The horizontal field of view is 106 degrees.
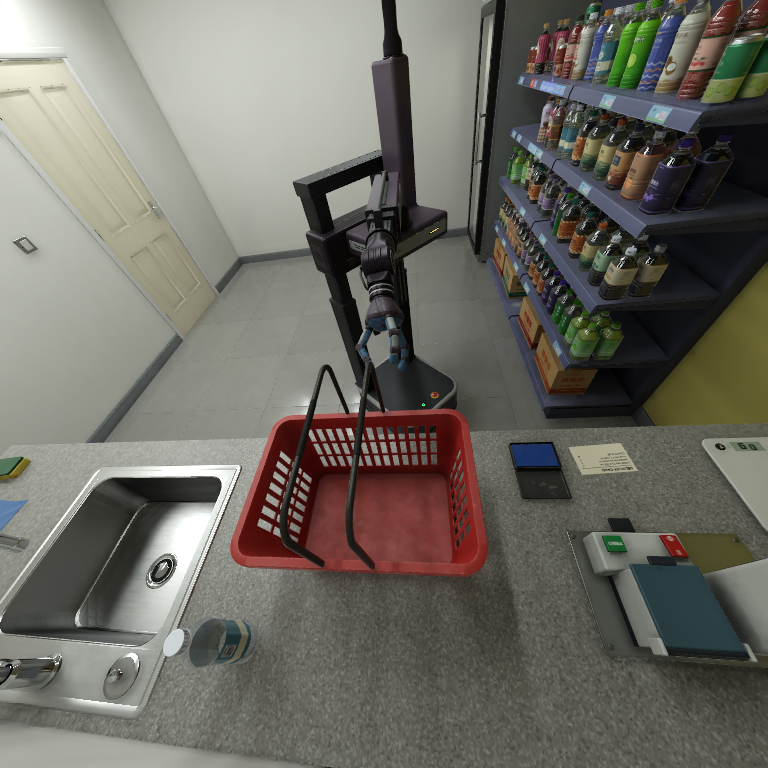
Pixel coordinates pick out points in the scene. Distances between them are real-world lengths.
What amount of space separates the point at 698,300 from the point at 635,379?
0.53m

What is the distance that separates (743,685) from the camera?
0.46 meters

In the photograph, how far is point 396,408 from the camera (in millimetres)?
1742

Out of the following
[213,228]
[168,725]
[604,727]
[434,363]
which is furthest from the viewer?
[213,228]

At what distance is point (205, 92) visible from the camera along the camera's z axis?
9.329 ft

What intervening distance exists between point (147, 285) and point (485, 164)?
3.27 m

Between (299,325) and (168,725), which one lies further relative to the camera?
(299,325)

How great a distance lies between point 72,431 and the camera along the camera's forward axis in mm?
2074

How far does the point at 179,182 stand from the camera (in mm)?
3135

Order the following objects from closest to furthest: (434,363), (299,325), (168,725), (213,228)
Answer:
(168,725) → (434,363) → (299,325) → (213,228)

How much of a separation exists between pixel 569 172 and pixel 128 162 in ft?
11.64

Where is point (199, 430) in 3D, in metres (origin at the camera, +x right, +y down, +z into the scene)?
(-1.403, 0.354, 2.192)

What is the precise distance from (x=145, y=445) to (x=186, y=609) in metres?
0.58

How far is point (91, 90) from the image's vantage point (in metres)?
2.32

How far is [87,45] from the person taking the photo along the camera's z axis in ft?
7.58

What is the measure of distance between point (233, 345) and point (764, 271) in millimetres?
3401

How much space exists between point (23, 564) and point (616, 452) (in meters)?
1.57

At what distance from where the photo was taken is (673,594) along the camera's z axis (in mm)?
467

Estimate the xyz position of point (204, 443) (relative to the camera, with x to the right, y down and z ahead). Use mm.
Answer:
(-587, 195, 943)

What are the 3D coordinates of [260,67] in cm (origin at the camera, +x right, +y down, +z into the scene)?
(-115.5, -295.9, 269.5)

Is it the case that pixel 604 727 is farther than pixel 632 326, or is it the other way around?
pixel 632 326

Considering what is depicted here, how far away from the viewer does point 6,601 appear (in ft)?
2.32

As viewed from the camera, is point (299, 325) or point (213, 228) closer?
point (299, 325)
